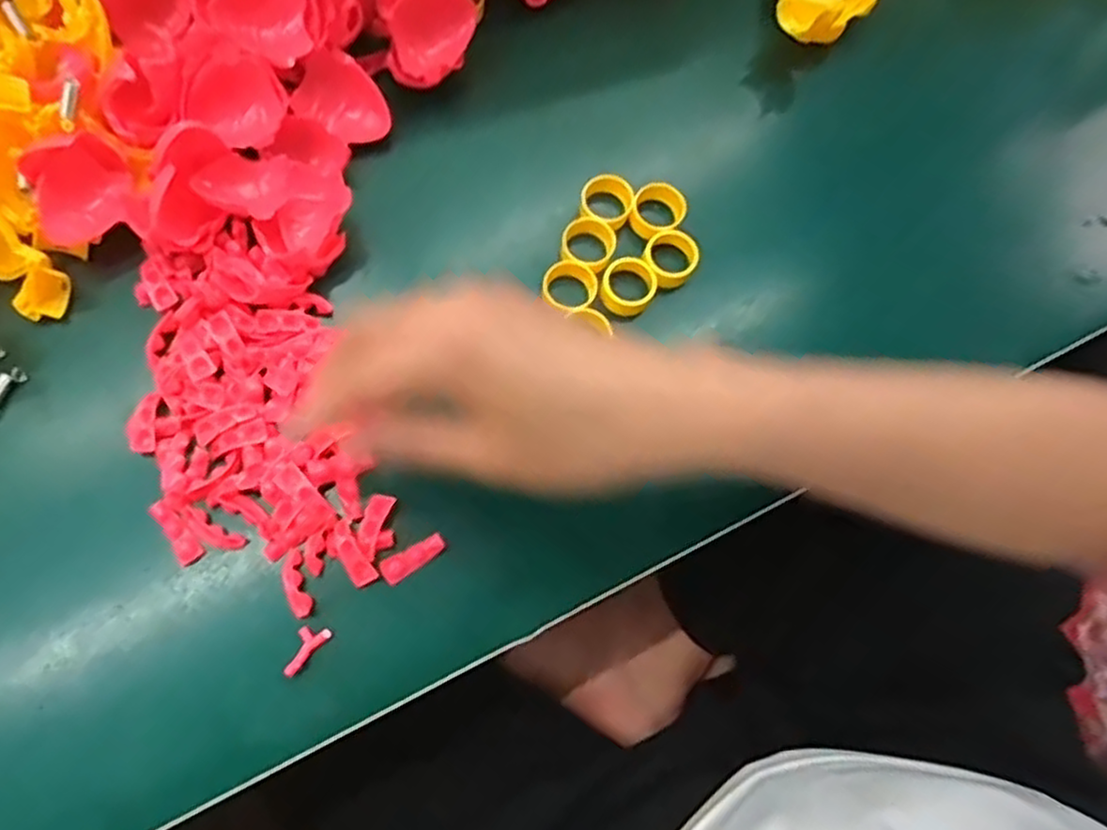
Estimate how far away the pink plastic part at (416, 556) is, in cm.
31.4
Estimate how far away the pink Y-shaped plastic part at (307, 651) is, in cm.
30.2
